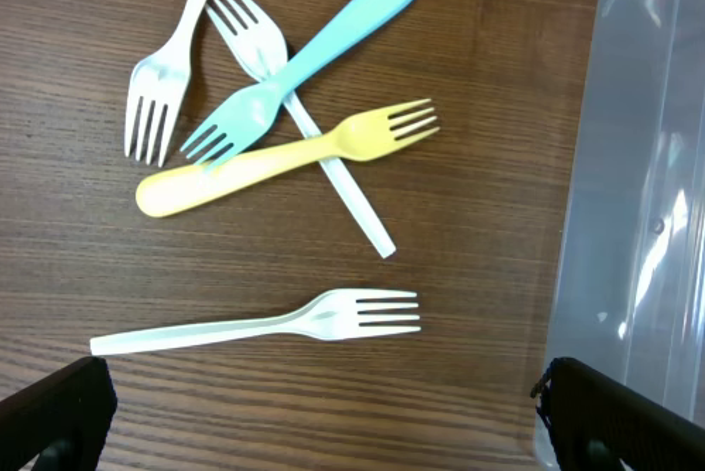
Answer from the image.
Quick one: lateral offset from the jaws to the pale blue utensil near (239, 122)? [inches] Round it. left 2 in
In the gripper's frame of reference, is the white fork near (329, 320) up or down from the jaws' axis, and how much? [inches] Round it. down 3 in
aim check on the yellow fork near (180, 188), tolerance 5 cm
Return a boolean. false
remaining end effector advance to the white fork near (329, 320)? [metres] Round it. about 0.12 m
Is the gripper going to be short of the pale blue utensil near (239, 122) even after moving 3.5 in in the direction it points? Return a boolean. true
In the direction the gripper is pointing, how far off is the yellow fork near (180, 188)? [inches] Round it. about 6 in
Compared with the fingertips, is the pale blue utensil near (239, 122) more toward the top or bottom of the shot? top
